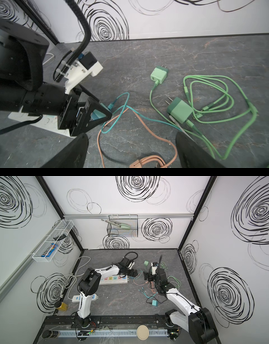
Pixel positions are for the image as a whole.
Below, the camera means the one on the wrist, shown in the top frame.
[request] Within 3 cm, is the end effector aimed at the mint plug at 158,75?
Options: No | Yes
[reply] No
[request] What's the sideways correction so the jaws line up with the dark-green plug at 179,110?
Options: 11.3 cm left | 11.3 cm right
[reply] 11.3 cm right
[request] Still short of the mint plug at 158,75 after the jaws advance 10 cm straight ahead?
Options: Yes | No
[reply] Yes
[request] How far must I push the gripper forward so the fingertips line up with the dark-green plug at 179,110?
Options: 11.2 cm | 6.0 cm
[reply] 11.2 cm
